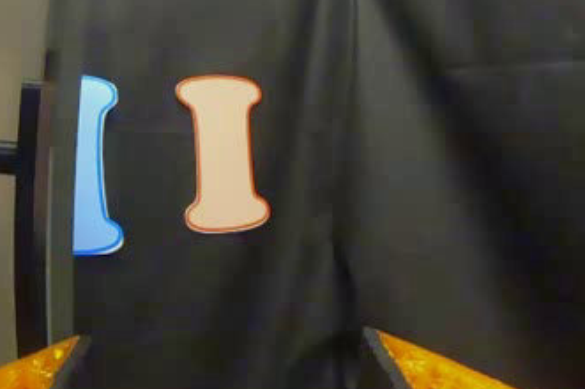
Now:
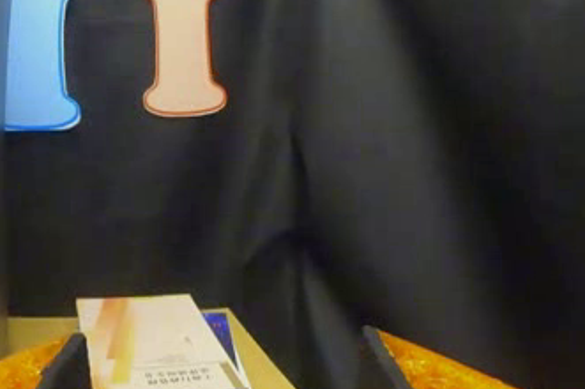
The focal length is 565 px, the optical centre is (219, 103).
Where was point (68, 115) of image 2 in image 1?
[110, 238]
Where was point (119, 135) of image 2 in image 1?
[161, 256]
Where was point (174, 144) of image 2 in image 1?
[216, 262]
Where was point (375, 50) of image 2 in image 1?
[424, 157]
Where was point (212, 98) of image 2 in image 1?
[256, 212]
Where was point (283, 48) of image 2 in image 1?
[322, 155]
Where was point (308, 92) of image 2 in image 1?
[351, 199]
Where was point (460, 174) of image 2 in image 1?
[518, 284]
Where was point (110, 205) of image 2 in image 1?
[150, 325]
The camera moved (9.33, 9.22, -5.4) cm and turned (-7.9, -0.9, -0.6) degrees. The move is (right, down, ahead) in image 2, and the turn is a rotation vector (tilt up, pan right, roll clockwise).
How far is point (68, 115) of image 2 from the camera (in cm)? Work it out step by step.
Same point in image 1: (110, 238)
Lens distortion: too large to triangulate
Estimated depth ≈ 90.4 cm
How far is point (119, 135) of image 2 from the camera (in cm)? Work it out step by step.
Same point in image 1: (161, 256)
Lens distortion: too large to triangulate
Estimated depth ≈ 102.1 cm
